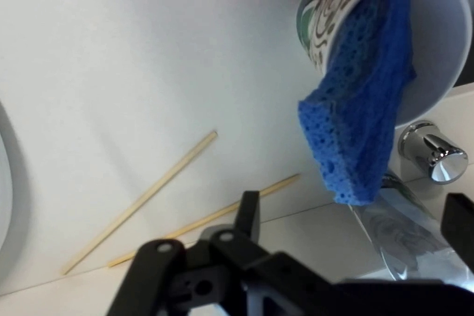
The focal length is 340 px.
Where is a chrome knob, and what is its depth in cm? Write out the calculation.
Location: (433, 151)
Edges: (419, 169), (446, 137)
Size in pixels = √((446 − 419)² + (169 − 137)²) = 42 px
Real size ≈ 4.2 cm
Distance from the camera = focal length × real size ÷ size in pixels = 340 × 4.2 ÷ 42 = 34.0 cm
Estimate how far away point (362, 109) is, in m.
0.151
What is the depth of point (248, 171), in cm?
34.1
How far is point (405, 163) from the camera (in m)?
0.382
